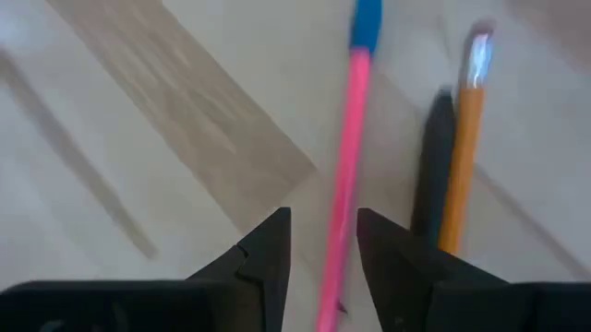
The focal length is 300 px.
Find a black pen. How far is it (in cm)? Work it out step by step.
Location: (434, 166)
Edge pixels: (419, 165), (449, 169)
Size in pixels = √((449 − 419)² + (169 − 165)²) = 30 px
Real size ≈ 1.0 cm
Distance from the camera = focal length × real size ÷ size in pixels = 300 × 1.0 ÷ 30 = 10.0 cm
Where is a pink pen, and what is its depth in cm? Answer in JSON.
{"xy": [343, 175], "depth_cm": 12.0}
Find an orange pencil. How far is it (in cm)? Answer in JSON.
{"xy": [462, 158], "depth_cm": 10.7}
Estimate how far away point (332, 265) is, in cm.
12.2
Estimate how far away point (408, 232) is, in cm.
8.3
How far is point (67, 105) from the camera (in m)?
0.167
